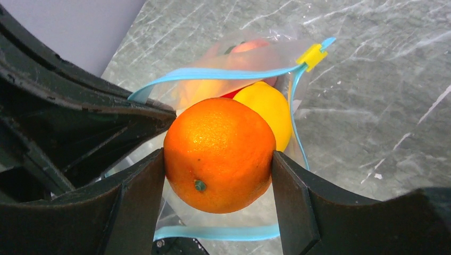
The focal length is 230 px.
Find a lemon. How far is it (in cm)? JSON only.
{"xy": [268, 109], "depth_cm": 21.9}
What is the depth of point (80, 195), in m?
0.076
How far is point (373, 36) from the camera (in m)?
0.296
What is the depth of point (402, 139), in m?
0.275
